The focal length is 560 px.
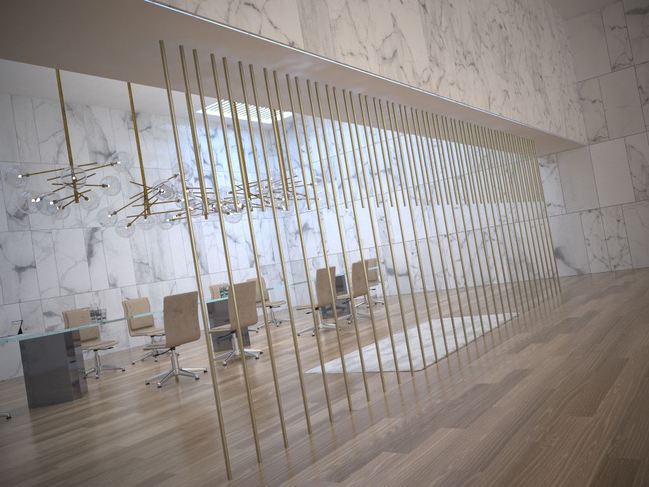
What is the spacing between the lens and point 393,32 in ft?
16.0

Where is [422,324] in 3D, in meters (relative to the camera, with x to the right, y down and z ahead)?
(1.34, 1.11, 7.68)

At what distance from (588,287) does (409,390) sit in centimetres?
583

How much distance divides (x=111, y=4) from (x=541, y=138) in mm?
7933

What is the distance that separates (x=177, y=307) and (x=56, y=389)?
5.34 ft

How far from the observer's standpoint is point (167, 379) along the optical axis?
21.1 feet

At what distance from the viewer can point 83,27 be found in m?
2.95

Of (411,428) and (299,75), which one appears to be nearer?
(411,428)

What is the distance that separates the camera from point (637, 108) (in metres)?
10.5

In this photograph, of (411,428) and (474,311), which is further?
(474,311)

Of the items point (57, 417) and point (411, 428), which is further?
point (57, 417)

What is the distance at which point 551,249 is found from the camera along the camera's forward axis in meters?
11.6

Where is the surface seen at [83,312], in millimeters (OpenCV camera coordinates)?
(-3606, 1038, 8403)

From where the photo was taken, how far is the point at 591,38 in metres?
10.8

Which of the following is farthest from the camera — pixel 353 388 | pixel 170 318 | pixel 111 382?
pixel 111 382

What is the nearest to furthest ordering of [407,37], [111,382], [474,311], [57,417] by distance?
[407,37] < [57,417] < [111,382] < [474,311]

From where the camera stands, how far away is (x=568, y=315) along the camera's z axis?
659cm

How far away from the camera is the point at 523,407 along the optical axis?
3465mm

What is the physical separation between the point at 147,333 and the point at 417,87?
5.80 meters

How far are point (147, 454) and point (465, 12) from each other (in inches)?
221

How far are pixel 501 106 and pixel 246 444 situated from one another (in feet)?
17.2

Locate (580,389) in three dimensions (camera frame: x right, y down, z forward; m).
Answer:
(1.66, 0.94, 3.63)

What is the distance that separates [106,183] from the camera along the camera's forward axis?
7601 millimetres
